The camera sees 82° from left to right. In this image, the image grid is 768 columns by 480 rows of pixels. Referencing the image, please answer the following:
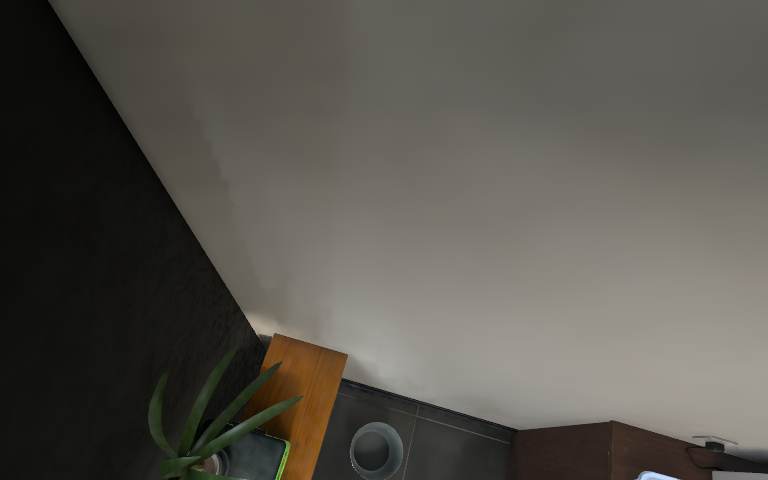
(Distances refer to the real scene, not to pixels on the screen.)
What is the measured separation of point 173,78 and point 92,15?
0.308 feet

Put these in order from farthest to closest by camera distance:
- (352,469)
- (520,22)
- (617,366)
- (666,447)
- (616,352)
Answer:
(352,469) → (666,447) → (617,366) → (616,352) → (520,22)

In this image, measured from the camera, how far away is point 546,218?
0.58 metres

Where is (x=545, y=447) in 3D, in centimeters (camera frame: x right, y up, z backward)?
(70.5, -90.6, -192.5)

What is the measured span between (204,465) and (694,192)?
52.29 inches

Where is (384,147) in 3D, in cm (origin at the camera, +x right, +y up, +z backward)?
(0.1, 11.2, -53.4)

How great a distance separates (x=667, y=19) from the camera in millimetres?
320

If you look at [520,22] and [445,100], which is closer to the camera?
[520,22]

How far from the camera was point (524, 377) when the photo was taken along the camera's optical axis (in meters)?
1.31

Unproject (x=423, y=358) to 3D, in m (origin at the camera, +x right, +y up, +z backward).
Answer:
(0.129, -0.386, -1.435)

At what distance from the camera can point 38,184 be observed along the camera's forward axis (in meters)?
0.52

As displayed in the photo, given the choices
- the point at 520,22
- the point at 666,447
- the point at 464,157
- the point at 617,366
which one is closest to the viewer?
the point at 520,22

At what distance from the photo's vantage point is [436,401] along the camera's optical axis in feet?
7.04

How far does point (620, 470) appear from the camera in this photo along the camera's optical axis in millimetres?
1427

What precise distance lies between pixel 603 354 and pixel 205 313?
3.229ft

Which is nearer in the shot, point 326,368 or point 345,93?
point 345,93

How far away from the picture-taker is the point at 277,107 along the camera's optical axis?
1.707ft

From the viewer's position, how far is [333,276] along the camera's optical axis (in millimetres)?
977

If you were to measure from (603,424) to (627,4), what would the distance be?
160.3cm

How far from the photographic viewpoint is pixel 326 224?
75.9 centimetres

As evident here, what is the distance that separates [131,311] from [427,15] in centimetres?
73.7

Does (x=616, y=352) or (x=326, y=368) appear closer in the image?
(x=616, y=352)

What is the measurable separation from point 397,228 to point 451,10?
1.271ft
